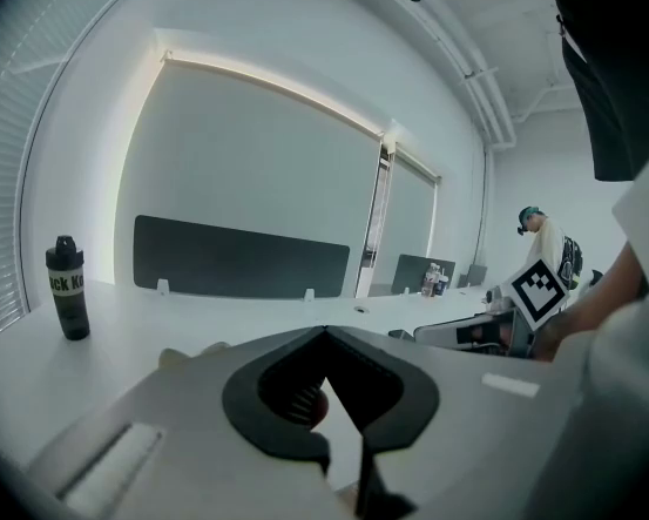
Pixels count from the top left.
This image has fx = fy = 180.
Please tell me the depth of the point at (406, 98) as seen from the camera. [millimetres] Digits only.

842

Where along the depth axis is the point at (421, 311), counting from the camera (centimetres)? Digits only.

80.5

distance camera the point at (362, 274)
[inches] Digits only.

48.1

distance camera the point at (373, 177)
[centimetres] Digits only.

100.0

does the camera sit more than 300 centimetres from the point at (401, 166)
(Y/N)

N

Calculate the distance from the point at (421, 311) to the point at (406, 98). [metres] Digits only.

1.345

